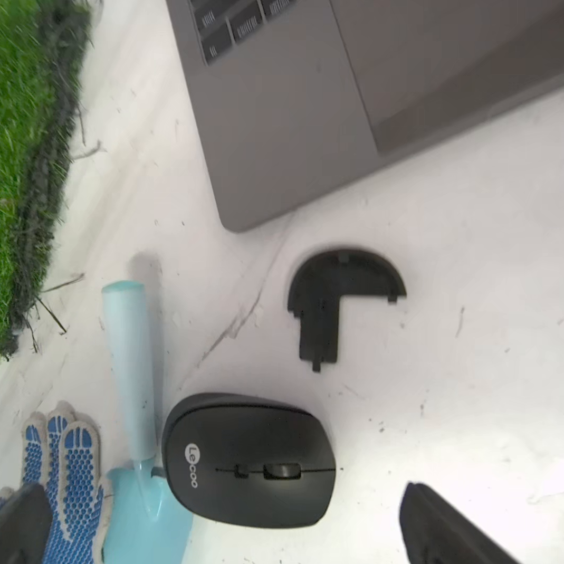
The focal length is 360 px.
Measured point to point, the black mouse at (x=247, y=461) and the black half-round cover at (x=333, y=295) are 3.5 inches apart.
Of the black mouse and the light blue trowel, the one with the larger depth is the light blue trowel.
